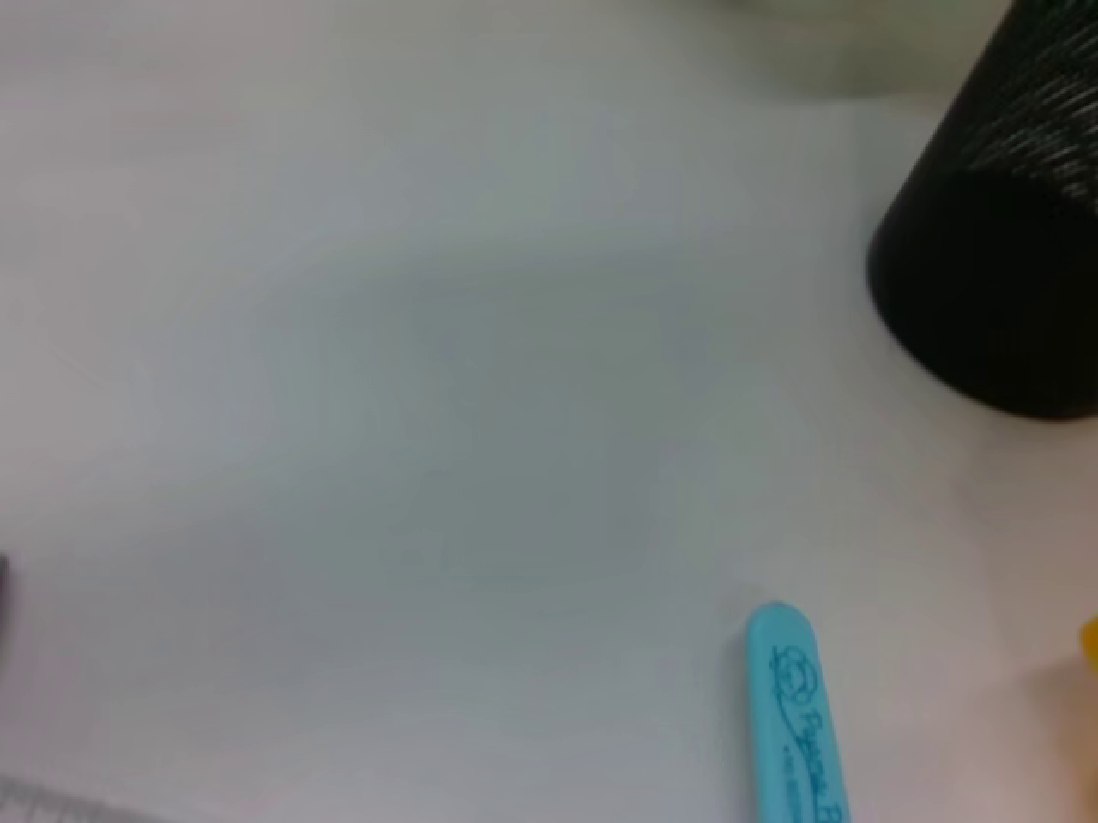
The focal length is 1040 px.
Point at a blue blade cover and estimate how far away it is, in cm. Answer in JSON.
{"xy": [800, 720], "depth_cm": 19.5}
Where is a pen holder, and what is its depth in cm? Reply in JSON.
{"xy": [995, 256], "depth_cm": 23.4}
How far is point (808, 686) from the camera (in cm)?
20.0
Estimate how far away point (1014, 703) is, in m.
0.222
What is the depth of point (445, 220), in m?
0.272
